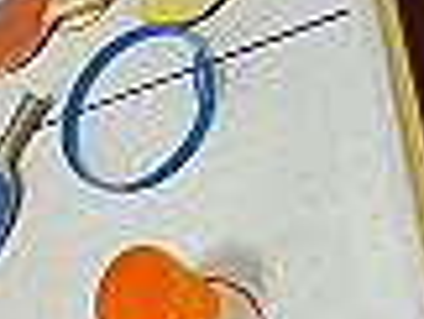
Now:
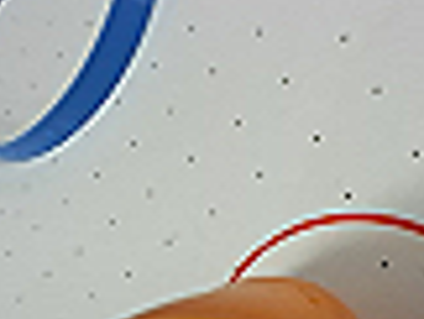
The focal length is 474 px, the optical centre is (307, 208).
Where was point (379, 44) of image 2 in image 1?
[267, 225]
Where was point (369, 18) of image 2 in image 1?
[268, 213]
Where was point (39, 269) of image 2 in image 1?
[97, 248]
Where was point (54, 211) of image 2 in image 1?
[115, 224]
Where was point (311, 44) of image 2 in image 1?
[246, 211]
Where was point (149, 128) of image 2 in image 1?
[173, 209]
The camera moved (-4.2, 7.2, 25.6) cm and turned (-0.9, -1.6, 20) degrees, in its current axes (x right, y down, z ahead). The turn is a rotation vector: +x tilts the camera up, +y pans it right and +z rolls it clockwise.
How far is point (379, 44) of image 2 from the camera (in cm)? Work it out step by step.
In image 1: (267, 225)
Lens distortion: small
Without the rotation = (267, 225) rotated by (0.9, 1.6, -20) degrees = (287, 228)
Shift in y = 228 - 44 = 184 px
Pixels from centre = 228 - 208 = 20 px
Depth = (focal length × move down - pixels from centre × move ahead) / shift = (474 × 7.2 - 20 × 25.6) / 184 = (3412.8 - 512) / 184 = 2900.8 / 184 = 15.8 cm
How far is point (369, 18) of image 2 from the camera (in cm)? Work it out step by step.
In image 1: (268, 213)
Lens distortion: small
Without the rotation = (268, 213) rotated by (0.9, 1.6, -20) degrees = (284, 216)
Shift in y = 216 - 18 = 198 px
Pixels from centre = 216 - 208 = 8 px
Depth = (focal length × move down - pixels from centre × move ahead) / shift = (474 × 7.2 - 8 × 25.6) / 198 = (3412.8 - 204.8) / 198 = 3208 / 198 = 16.2 cm
